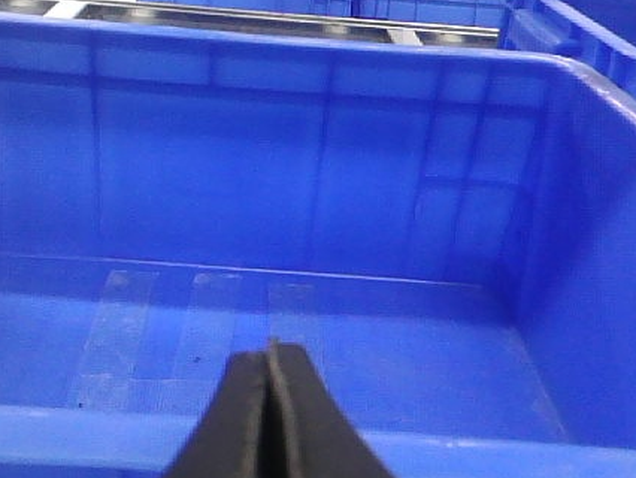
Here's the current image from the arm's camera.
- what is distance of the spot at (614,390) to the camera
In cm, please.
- 34.9 cm
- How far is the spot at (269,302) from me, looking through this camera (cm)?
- 45.3 cm
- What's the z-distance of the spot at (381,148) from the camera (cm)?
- 44.1 cm
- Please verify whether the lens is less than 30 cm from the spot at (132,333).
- no
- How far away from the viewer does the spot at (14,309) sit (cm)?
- 41.8 cm
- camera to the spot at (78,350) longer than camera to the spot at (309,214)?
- no
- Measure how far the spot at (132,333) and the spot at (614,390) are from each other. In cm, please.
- 24.9 cm
